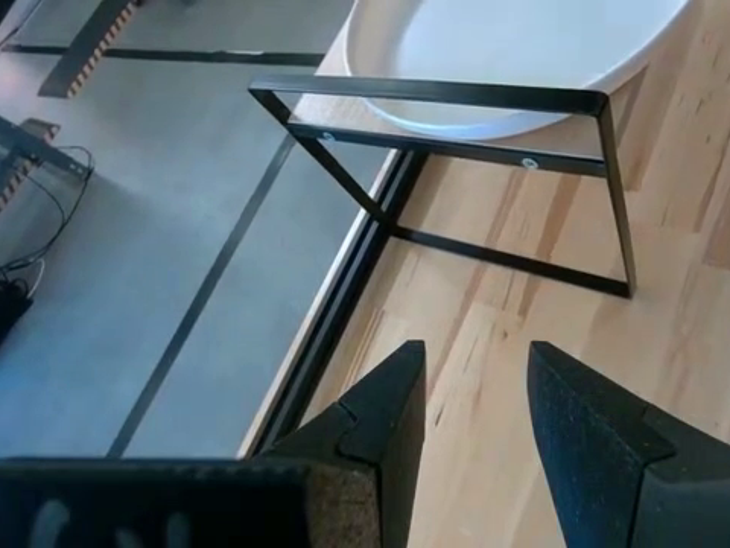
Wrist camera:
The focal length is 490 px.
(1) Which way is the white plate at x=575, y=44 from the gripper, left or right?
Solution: right
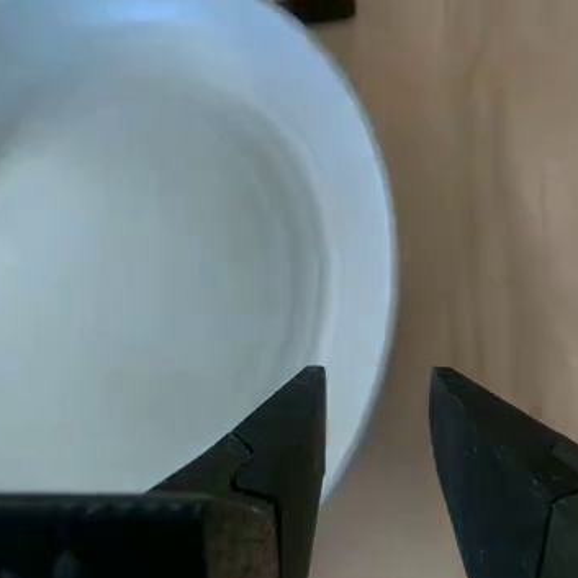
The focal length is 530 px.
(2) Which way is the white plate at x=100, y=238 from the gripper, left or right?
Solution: left
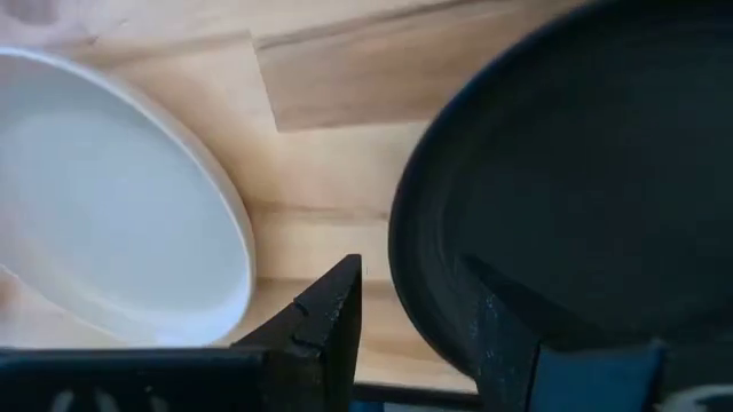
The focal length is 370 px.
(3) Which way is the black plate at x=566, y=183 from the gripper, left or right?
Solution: right
